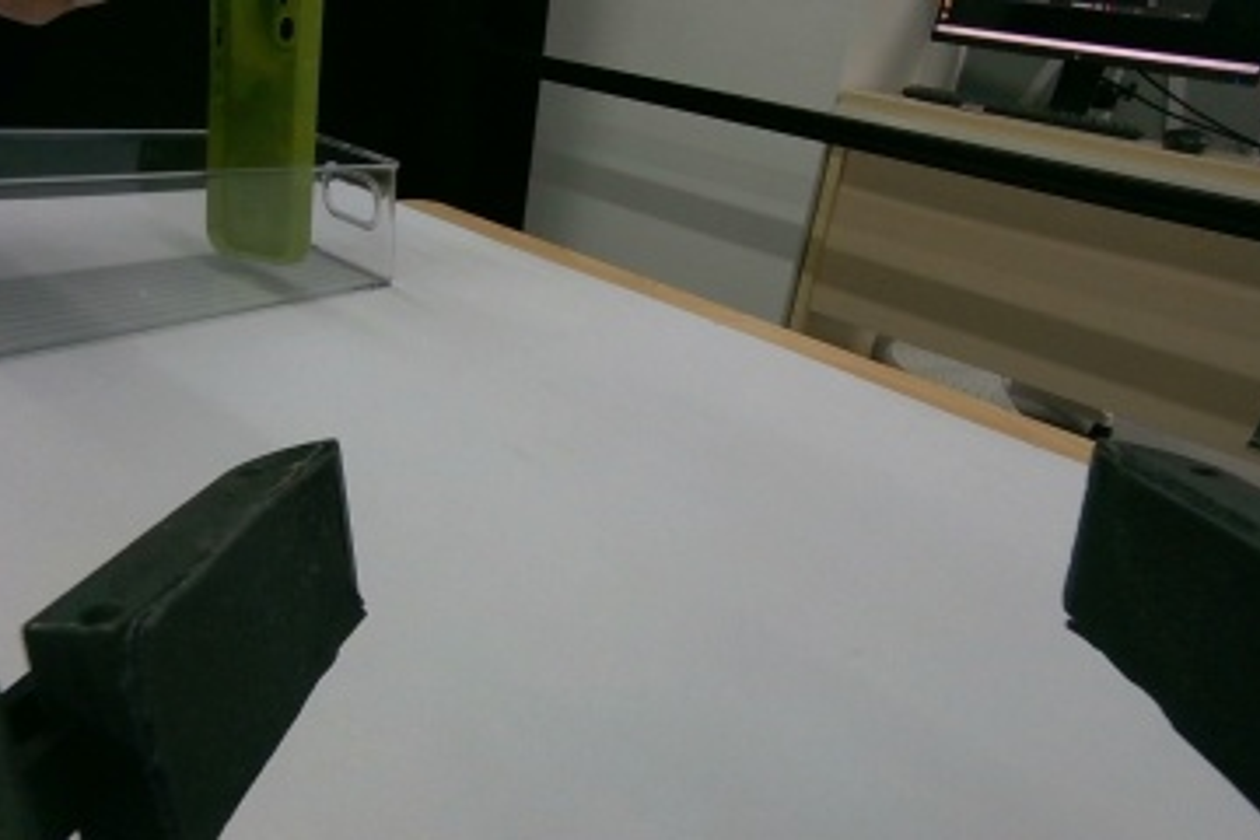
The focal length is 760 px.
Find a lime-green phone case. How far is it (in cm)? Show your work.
Position in the image: (264, 99)
Edge pixels: (208, 128), (313, 131)
Size in the image = sqrt((313 - 208)^2 + (131 - 128)^2) = 105 px
True size: about 5.8 cm
Distance = focal length * true size / size in the image = 760 * 5.8 / 105 = 42.0 cm
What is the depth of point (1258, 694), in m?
0.070
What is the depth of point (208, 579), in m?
0.064
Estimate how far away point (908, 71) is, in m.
1.618
